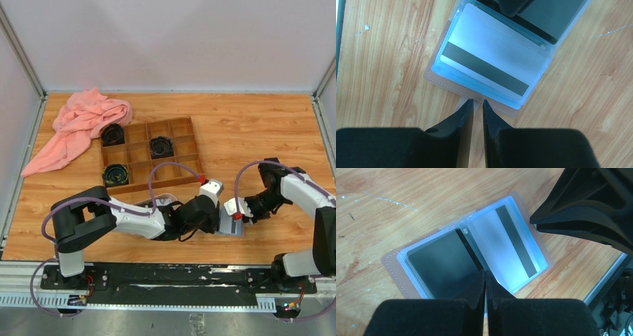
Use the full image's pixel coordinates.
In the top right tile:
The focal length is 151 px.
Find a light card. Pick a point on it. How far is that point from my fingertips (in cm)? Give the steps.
Where the fingertips would meet: at (477, 103), depth ≈ 14.9 cm
Light card: at (493, 45), depth ≈ 13.0 cm
Ahead = object depth − fingertip depth = 13.0 − 14.9 = -1.9 cm
Right of the fingertips ≈ 1.5 cm
Down from the fingertips ≈ -5.2 cm
Straight-line distance = √(ahead² + right² + down²) = √((-1.9)² + 1.5² + (-5.2)²) = 5.7 cm
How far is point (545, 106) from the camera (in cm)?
16.7
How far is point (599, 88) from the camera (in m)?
0.17
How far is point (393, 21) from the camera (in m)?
0.13
